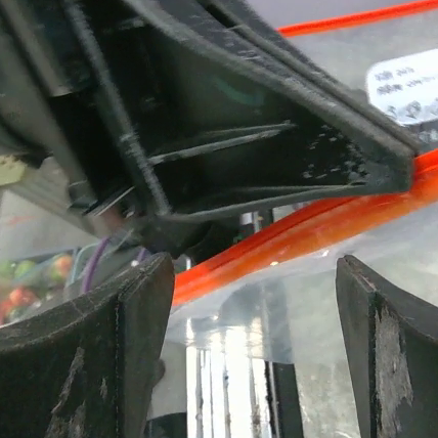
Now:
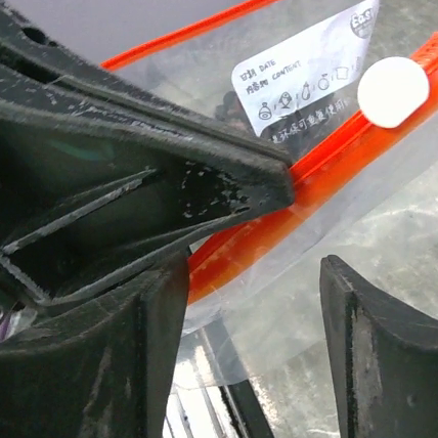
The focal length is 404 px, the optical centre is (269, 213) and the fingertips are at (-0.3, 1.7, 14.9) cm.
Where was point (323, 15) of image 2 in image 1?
out of view
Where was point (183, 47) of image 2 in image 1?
[330, 36]
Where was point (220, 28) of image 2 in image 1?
[370, 25]
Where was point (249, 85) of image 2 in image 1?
[381, 86]
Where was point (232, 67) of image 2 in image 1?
[371, 65]
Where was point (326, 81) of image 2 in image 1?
out of view
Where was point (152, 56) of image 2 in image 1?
[299, 38]
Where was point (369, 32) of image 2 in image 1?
out of view
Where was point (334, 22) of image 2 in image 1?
out of view
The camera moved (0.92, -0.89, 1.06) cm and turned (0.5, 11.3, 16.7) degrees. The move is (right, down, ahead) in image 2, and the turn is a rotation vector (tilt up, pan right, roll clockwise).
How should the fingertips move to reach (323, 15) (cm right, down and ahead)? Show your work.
Same point in image 1: out of view, so can't triangulate
Depth by eye ≈ 31.0 cm
Right of the camera = (x − centre x) × depth ÷ focal length = (323 − 269) × 31.0 ÷ 404 = 4.1 cm
Down from the camera = (y − centre y) × depth ÷ focal length = (15 − 213) × 31.0 ÷ 404 = -15.2 cm
Offset = (right, down, depth) − fingertips = (4.1, -15.2, 31.0) − (-0.3, 1.7, 14.9) = (4.4, -16.9, 16.1) cm
Between the fingers? no
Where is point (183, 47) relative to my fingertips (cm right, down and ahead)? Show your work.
Same point in image 1: (330, 36)
Lens distortion: small
Without the rotation = (330, 36) rotated by (-0.5, -11.3, -16.7) degrees = (198, 41)
Disparity in x = 198 − 183 = 15 px
Pixels from centre = 198 − 269 = -71 px
Depth = (focal length × move right − pixels from centre × move ahead) ÷ disparity = (404 × 0.92 − (-71) × 1.06) ÷ 15 = (371.68 − (-75.26)) ÷ 15 = 446.94 ÷ 15 = 29.8 cm
Right of the camera = (x − centre x) × depth ÷ focal length = (183 − 269) × 29.8 ÷ 404 = -6.3 cm
Down from the camera = (y − centre y) × depth ÷ focal length = (47 − 213) × 29.8 ÷ 404 = -12.2 cm
Offset = (right, down, depth) − fingertips = (-6.3, -12.2, 29.8) − (-0.3, 1.7, 14.9) = (-6.0, -13.9, 14.9) cm
Between the fingers? no
